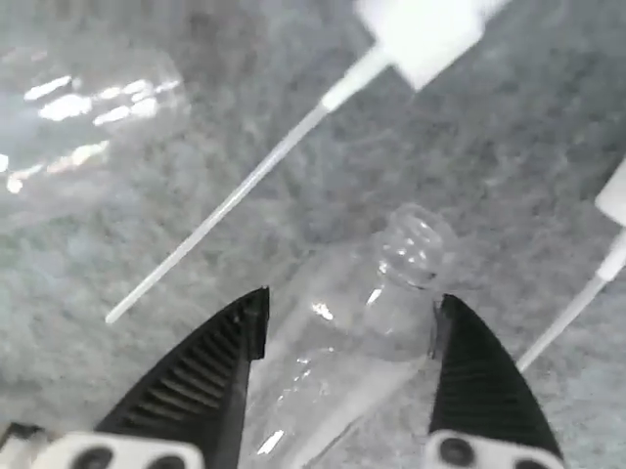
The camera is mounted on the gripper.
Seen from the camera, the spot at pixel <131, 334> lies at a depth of 0.169 meters.
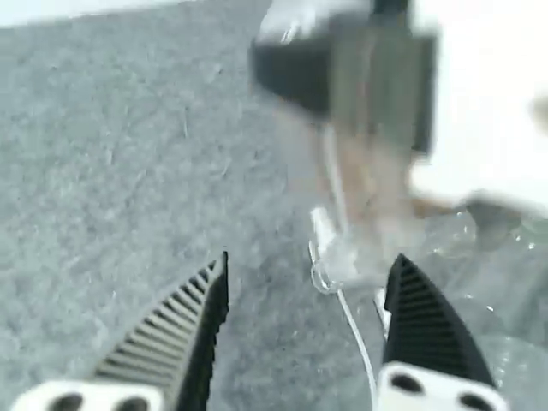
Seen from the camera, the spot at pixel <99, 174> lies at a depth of 0.271 meters.
